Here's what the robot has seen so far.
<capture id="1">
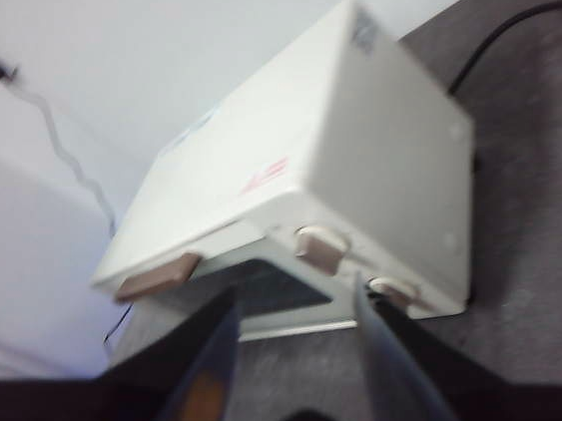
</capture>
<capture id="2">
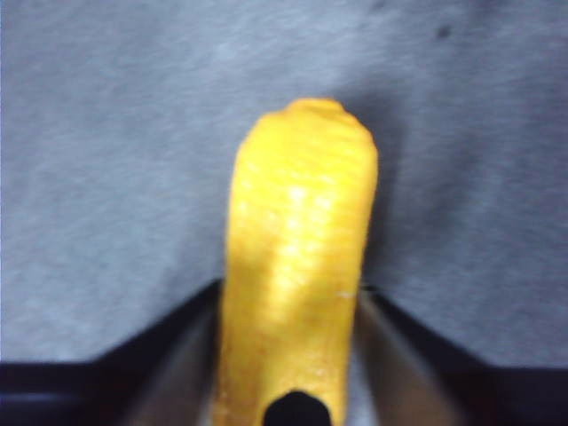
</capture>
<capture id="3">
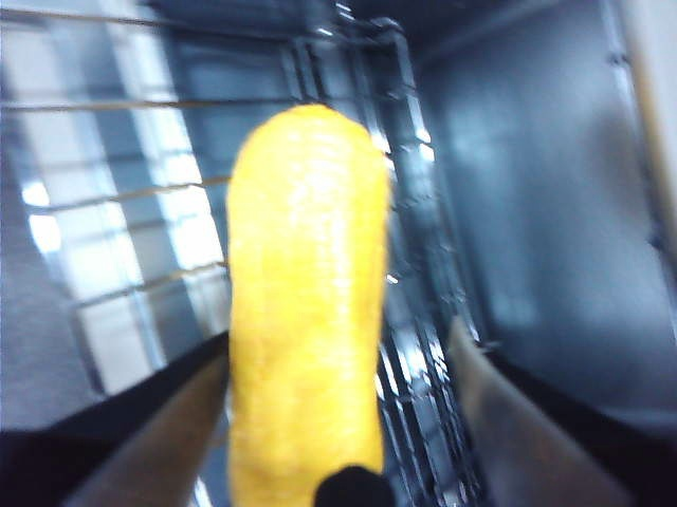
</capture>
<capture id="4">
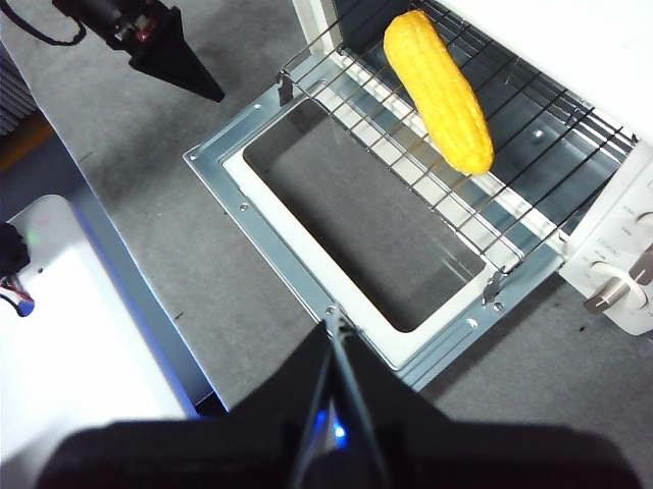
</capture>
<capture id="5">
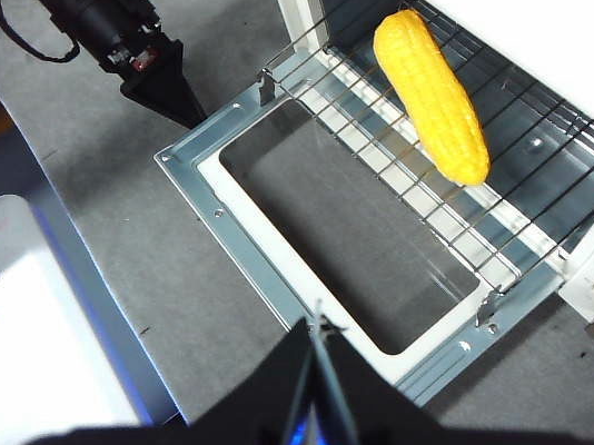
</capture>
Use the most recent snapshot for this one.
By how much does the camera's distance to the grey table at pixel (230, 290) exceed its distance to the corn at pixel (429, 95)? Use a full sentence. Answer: Subtracting the depth of the corn at pixel (429, 95) from that of the grey table at pixel (230, 290) gives 0.075 m.
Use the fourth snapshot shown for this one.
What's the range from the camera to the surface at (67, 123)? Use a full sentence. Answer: By my estimate, the surface at (67, 123) is 0.521 m from the camera.
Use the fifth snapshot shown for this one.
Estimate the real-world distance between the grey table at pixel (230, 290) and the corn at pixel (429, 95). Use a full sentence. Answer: Going straight from the grey table at pixel (230, 290) to the corn at pixel (429, 95) covers 0.218 m.
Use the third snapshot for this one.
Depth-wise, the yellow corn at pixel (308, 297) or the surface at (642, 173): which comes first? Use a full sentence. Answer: Comparing the yellow corn at pixel (308, 297) with the surface at (642, 173), the nearer to the camera is the yellow corn at pixel (308, 297).
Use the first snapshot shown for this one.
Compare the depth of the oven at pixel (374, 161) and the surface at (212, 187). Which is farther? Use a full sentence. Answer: Between the oven at pixel (374, 161) and the surface at (212, 187), the one lying at greater depth is the surface at (212, 187).
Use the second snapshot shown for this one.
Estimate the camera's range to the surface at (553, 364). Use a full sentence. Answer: Relative to the camera, the surface at (553, 364) sits at a depth of 0.137 m.
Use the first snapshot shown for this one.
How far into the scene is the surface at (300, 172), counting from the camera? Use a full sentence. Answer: The camera sees the surface at (300, 172) at a depth of 0.263 m.
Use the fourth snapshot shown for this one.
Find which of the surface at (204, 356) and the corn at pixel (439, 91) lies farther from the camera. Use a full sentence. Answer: Of the surface at (204, 356) and the corn at pixel (439, 91), the one farther from the camera is the surface at (204, 356).
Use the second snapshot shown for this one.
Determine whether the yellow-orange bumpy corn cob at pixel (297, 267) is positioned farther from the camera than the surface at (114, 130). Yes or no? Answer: no
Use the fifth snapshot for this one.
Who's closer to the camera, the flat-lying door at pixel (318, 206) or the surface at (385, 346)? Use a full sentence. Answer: Looking at the flat-lying door at pixel (318, 206) and the surface at (385, 346), what sits nearer the lens is the surface at (385, 346).
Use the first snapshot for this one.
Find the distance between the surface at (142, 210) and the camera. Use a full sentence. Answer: The surface at (142, 210) sits 0.504 m from the camera.
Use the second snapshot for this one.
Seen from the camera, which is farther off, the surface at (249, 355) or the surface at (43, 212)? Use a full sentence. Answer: Of the surface at (249, 355) and the surface at (43, 212), the more distant from the viewpoint is the surface at (43, 212).
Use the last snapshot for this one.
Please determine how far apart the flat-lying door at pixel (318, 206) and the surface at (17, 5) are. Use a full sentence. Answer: A straight line from the flat-lying door at pixel (318, 206) to the surface at (17, 5) would be 0.471 m long.
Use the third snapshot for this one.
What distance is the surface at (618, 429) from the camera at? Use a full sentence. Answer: The range from the camera to the surface at (618, 429) is 0.083 m.
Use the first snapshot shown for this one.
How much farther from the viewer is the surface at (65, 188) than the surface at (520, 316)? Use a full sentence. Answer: The extra depth of the surface at (65, 188) over the surface at (520, 316) is 0.955 m.
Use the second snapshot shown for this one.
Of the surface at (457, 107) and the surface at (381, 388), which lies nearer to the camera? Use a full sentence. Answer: Between the surface at (381, 388) and the surface at (457, 107), the nearer to the camera turns out to be the surface at (381, 388).
